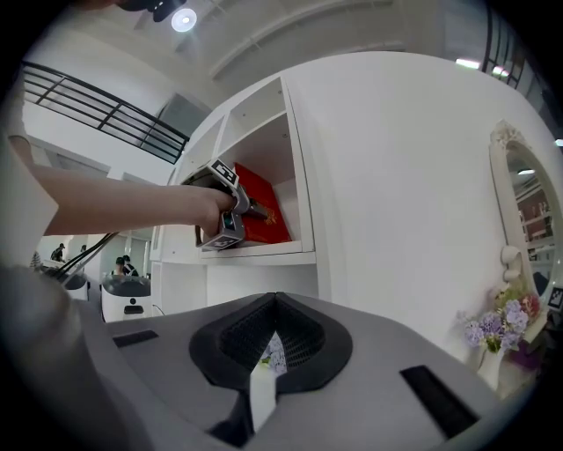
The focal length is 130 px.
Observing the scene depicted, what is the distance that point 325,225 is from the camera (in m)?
0.162

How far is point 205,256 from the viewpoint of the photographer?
279mm

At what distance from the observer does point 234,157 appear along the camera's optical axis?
37.7 cm

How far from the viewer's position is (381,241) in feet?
0.989

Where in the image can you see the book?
(263, 201)

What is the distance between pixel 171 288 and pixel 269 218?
0.598m

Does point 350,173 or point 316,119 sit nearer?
point 350,173

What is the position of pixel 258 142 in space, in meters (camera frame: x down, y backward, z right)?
(-0.229, -0.331, -0.063)

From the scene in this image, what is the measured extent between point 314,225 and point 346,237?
9.20 inches

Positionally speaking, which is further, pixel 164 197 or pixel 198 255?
pixel 198 255

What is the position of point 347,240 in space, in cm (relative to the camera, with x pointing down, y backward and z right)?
(4.3, -34.6, 18.6)

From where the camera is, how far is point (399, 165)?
0.314m

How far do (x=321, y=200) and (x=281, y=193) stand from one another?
361 mm

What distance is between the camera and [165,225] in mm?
539

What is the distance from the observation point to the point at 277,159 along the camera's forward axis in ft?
1.327

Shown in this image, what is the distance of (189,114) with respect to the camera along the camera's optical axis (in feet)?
7.125

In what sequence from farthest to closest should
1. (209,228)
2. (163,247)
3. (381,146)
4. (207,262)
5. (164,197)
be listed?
1. (163,247)
2. (381,146)
3. (207,262)
4. (209,228)
5. (164,197)

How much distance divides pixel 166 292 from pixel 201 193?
612 mm
